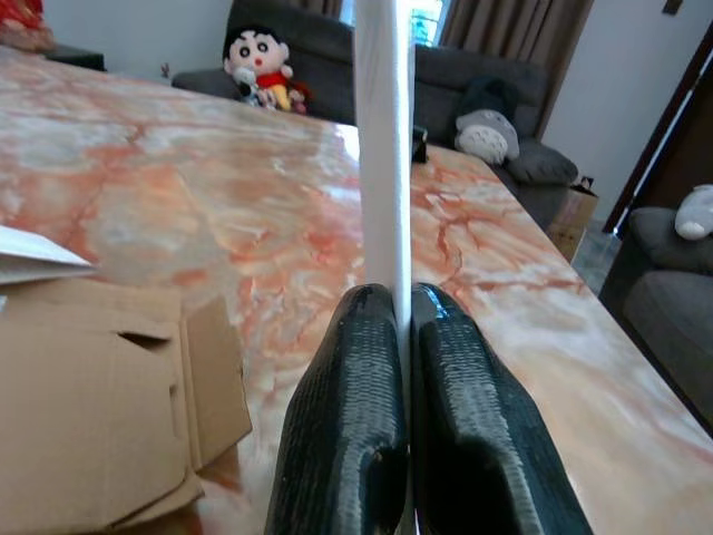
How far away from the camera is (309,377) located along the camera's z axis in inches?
2.71

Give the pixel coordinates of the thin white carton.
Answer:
(384,134)

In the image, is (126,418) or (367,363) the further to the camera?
(126,418)

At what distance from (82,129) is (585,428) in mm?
594

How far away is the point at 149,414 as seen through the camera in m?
0.196

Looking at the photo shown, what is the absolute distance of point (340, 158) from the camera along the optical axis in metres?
0.660

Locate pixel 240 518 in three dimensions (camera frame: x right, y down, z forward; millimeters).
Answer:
(-48, 99, 179)

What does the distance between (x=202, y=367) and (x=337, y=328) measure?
183 mm

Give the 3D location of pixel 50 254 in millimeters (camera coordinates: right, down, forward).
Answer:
(-173, -7, 253)

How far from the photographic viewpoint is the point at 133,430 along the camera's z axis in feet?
0.605

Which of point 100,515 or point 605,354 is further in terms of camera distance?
point 605,354

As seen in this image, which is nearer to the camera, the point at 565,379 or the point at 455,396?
the point at 455,396

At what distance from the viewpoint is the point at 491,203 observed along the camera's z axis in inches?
25.20

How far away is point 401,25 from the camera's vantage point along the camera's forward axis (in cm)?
7.7

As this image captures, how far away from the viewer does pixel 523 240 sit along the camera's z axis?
536 millimetres

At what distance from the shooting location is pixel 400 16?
0.253 feet

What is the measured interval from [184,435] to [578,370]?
0.265m

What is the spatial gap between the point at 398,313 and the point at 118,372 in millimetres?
180
